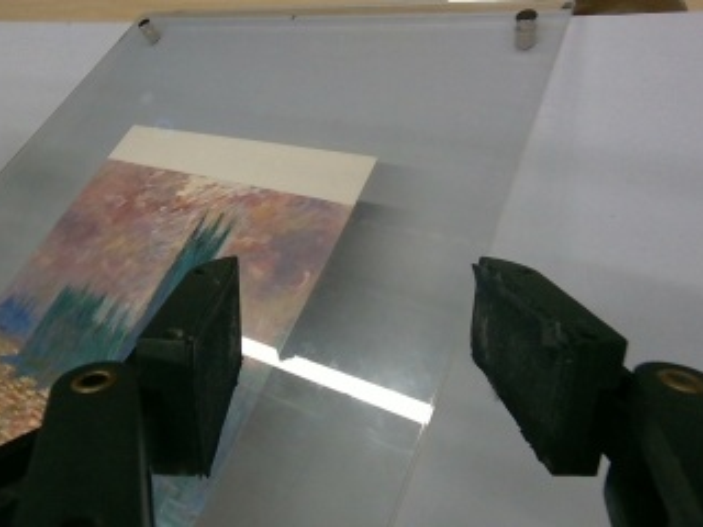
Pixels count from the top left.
Farther one, the spot at (x=231, y=187) or the spot at (x=462, y=433)? the spot at (x=231, y=187)
What is the distance between the camera and the spot at (x=359, y=244)? 19.2cm
Estimate depth: the pale cream margin at (x=249, y=161). 18.8cm
Along the viewing direction, how far away is the spot at (x=321, y=475)? 16.2cm
From where this photo was taken, how far away is the spot at (x=361, y=361)? 17.3cm
What distance is the spot at (x=56, y=359) from the camera at? 16.0cm
What distance separates the spot at (x=442, y=343) from the camera? 16.7cm
